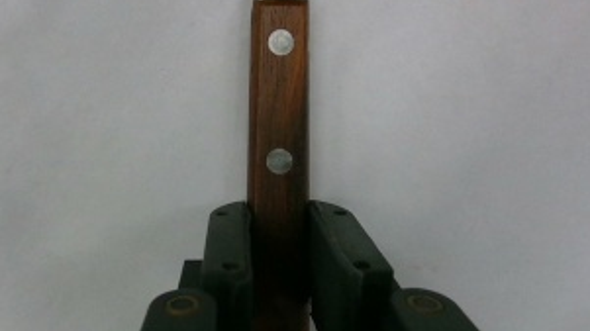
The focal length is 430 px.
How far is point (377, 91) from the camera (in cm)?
10.5
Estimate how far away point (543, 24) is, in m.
0.103
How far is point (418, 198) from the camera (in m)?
0.107
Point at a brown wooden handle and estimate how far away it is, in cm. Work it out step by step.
Position in the image: (279, 79)
Opposite edges: (249, 204), (304, 204)
Size in the image = 304 − 249 = 55 px
Physical size ≈ 1.2 cm
Depth = focal length × physical size / size in the image = 430 × 1.2 / 55 = 9.4 cm
